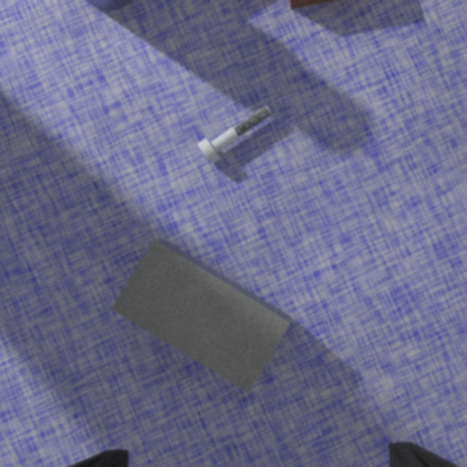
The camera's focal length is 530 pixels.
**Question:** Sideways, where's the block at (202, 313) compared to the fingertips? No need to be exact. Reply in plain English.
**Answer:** Probably 0.05 m left.

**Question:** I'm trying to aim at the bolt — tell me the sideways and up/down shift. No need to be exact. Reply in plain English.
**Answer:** That's 0.03 m left and 0.11 m up.

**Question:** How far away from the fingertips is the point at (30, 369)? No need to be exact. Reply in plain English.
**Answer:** 0.27 m away.

